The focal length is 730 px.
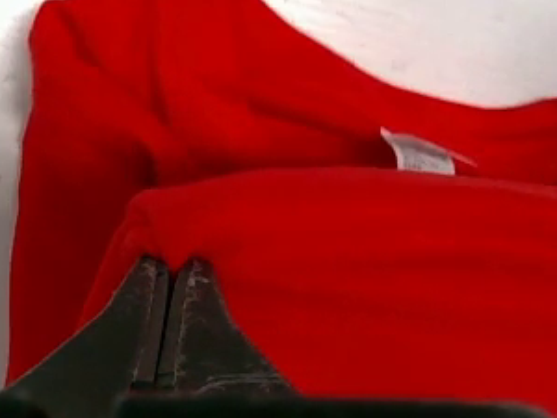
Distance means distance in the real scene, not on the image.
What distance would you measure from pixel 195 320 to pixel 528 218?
108 millimetres

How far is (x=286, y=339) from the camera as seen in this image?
171 mm

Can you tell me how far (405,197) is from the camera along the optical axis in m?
0.174

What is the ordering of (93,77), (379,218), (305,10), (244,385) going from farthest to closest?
1. (305,10)
2. (93,77)
3. (379,218)
4. (244,385)

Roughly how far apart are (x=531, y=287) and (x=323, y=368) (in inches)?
2.23

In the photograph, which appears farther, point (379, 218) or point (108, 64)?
point (108, 64)

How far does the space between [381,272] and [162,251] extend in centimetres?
5.5

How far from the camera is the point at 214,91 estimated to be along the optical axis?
237 millimetres

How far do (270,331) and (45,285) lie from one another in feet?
0.304

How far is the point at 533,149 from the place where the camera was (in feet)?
0.967

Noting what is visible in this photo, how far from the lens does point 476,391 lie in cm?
19.2

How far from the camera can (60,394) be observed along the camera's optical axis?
0.077m

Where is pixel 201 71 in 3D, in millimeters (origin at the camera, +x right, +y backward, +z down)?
(-25, -234, -44)

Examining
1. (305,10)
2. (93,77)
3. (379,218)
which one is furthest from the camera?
(305,10)

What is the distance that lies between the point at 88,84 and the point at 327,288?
0.331 ft

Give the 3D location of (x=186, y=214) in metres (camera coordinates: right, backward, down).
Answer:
(-0.020, -0.155, 0.001)

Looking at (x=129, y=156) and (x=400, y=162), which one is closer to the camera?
(x=129, y=156)

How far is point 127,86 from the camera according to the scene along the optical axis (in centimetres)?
22.4

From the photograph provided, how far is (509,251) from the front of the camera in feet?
0.604

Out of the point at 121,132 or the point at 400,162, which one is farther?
the point at 400,162

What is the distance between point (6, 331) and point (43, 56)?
9.2 centimetres

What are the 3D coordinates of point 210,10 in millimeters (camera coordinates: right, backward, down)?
(-22, -235, -65)

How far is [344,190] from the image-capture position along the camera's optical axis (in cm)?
17.1
